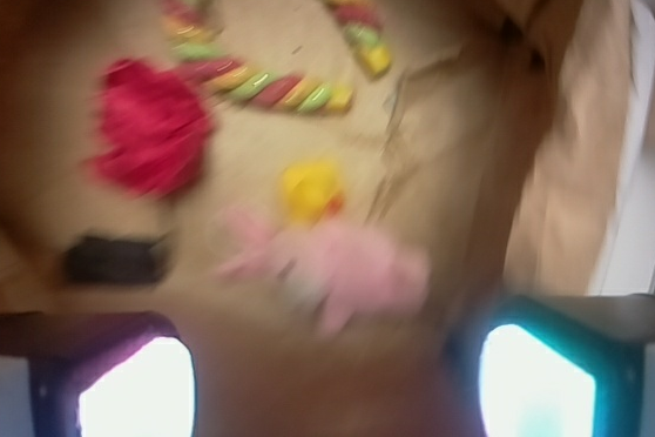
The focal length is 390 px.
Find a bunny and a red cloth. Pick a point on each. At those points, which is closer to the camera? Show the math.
Bunny: at (340, 264), depth ≈ 17.2 cm
Red cloth: at (155, 128), depth ≈ 15.1 cm
Depths: 15.1 < 17.2
Closer: red cloth
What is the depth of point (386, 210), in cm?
20.1
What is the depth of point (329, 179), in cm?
18.7
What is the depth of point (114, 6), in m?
0.181
